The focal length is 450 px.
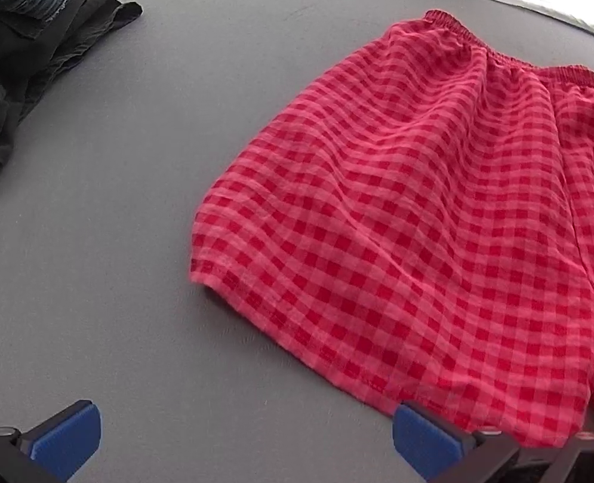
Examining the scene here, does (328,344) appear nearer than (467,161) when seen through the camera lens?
Yes

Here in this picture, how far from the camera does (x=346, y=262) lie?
9.63 inches

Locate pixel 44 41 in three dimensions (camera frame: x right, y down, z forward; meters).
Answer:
(-0.233, -0.202, 0.349)

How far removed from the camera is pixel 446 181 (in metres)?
0.286

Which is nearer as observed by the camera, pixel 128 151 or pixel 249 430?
pixel 249 430

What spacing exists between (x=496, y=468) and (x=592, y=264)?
24.7cm

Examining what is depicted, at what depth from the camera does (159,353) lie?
235mm

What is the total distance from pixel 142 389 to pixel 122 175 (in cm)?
16.2

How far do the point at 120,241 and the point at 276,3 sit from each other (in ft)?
1.132

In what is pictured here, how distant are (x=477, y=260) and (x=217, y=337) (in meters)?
0.165

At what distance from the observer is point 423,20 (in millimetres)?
387

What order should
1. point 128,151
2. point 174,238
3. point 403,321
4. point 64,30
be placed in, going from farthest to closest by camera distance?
point 64,30 > point 128,151 > point 174,238 > point 403,321

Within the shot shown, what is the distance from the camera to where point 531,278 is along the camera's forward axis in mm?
252

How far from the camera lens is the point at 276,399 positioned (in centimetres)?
22.3

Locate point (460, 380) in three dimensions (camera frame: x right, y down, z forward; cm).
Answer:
(8.6, 6.9, 21.4)

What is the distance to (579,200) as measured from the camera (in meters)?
0.279

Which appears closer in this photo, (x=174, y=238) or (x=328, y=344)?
(x=328, y=344)

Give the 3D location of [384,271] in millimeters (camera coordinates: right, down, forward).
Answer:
(48, 16, 239)

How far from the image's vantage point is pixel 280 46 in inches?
15.87

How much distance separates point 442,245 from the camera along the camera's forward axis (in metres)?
0.261

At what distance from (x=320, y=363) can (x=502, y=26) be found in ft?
1.539

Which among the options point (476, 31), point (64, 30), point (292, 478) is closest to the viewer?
point (292, 478)

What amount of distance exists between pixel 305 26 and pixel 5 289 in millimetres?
371
